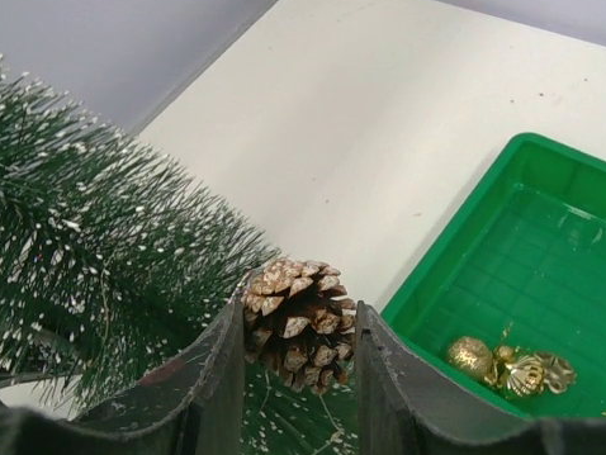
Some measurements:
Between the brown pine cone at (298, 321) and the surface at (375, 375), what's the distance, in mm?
33 millimetres
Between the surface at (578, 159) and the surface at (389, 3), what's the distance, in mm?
388 millimetres
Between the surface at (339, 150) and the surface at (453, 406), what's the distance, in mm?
512 millimetres
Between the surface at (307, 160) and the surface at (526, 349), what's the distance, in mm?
305 millimetres
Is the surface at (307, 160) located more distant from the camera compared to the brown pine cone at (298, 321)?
yes
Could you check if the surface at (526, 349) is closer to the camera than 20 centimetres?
no
